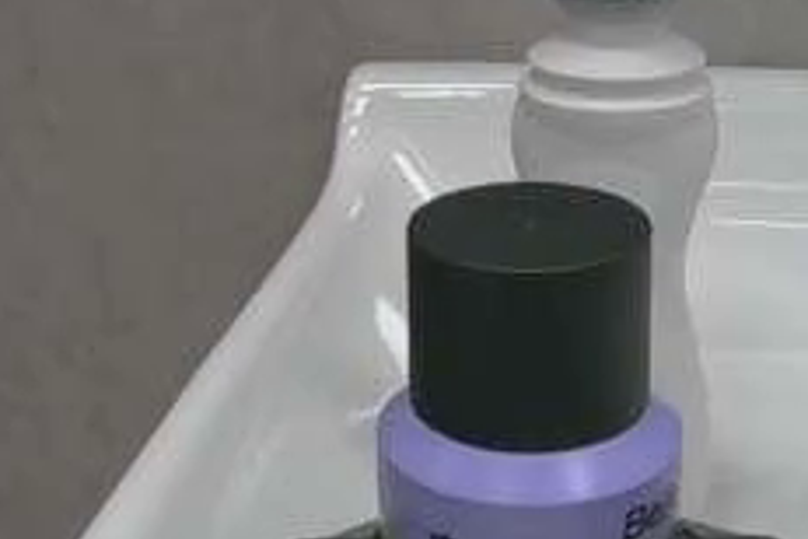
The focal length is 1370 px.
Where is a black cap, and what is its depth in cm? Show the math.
Pixel: (533, 271)
Edge pixels: (410, 316), (648, 316)
Size in pixels = 648 − 410 = 238 px
Actual size ≈ 3.2 cm
Distance = focal length × actual size / size in pixels = 1370 × 3.2 / 238 = 18.4 cm
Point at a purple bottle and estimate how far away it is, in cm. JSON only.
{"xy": [533, 453], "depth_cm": 18.0}
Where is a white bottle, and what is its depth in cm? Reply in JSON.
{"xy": [617, 96], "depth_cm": 26.9}
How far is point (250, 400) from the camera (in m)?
0.32
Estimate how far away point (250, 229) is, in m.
0.52
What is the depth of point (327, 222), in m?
0.41
